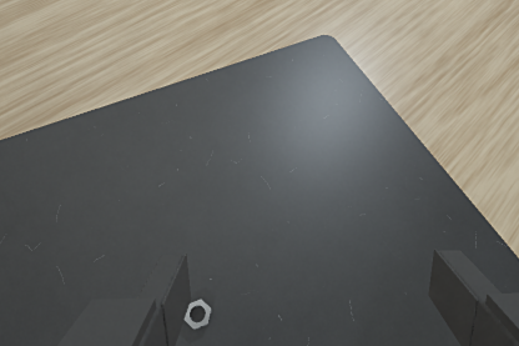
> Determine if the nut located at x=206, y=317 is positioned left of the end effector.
Yes
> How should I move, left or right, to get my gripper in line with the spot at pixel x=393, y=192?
Right
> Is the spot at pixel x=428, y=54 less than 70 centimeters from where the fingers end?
Yes
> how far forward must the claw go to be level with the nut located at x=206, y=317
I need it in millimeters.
67 millimeters
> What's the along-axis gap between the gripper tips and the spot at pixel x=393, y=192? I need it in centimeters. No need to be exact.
15 centimeters
